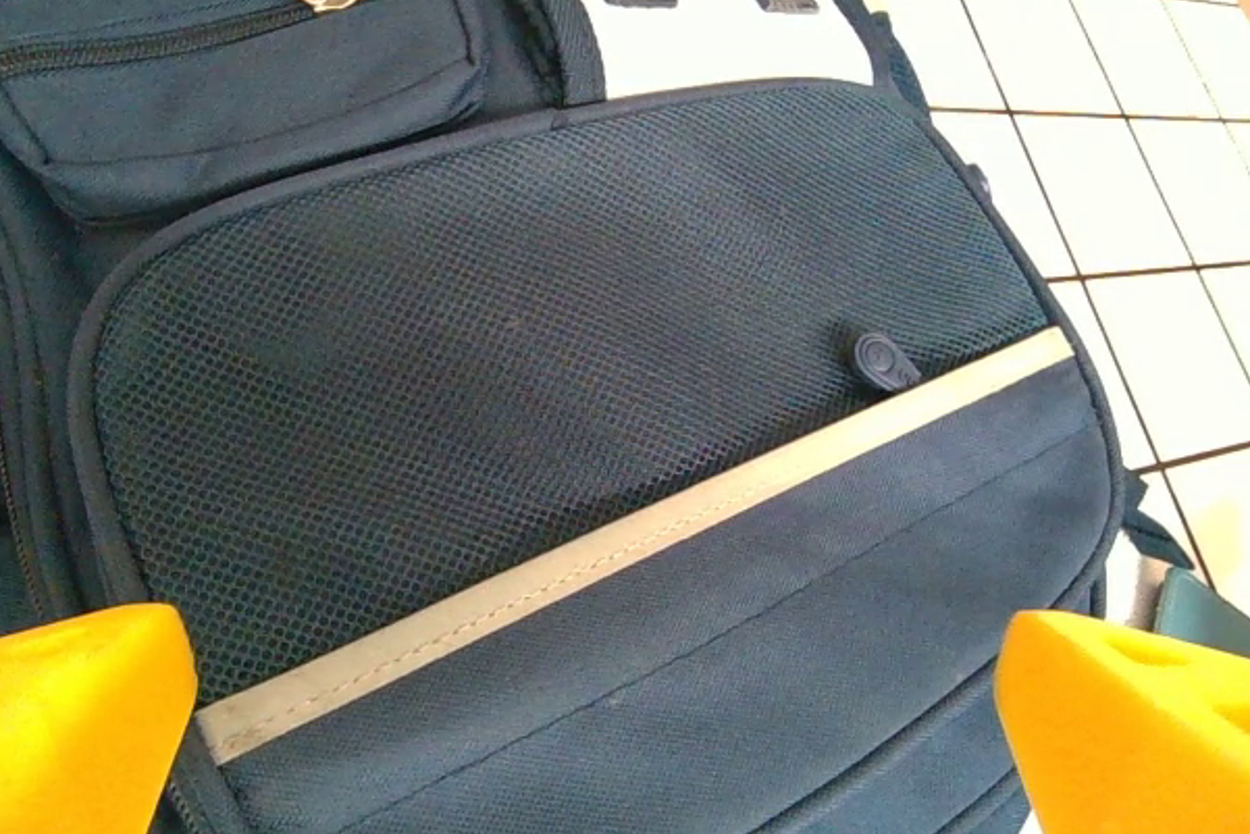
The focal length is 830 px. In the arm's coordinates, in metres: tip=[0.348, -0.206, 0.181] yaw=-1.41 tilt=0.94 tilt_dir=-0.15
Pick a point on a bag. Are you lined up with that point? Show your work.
Bag: at (502, 310)
Going straight down, the gripper lands at: (457, 671)
Gap right in the image ≈ 0.005 m
Gap up in the image ≈ 0.073 m
Image right, in the arm's axes = (cos(yaw), sin(yaw)) = (cos(-1.41), sin(-1.41)) = (0.160, -0.987)
Image up, in the arm's axes = (-sin(yaw), cos(yaw)) = (0.987, 0.160)
Move = gap right · image right + gap up · image up = 0.005 · (0.160, -0.987) + 0.073 · (0.987, 0.160) = (0.073, 0.007) m
Goal = tip + move = (0.348, -0.206) + (0.073, 0.007) = (0.421, -0.199) m
Length of the move = √(0.073² + 0.007²) = 0.073 m
Lined up (within 0.02 m)? 0.073 ≥ 0.02, so no
